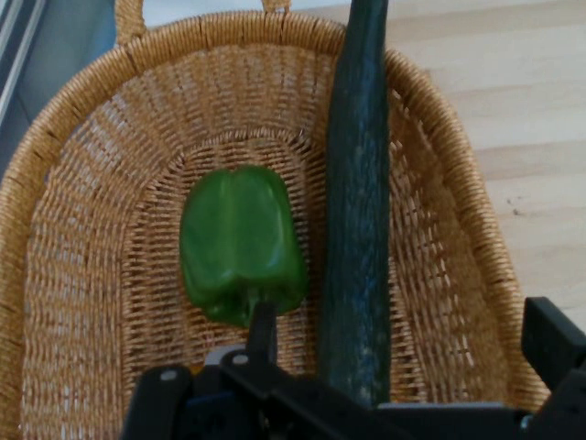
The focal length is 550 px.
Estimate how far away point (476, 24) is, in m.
0.417
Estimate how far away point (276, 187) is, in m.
0.312
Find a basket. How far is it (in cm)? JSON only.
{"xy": [74, 239], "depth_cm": 35.1}
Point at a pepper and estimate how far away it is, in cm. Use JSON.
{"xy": [240, 243], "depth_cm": 29.5}
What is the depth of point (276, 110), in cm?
38.8
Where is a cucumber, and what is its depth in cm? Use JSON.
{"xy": [356, 229], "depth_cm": 29.3}
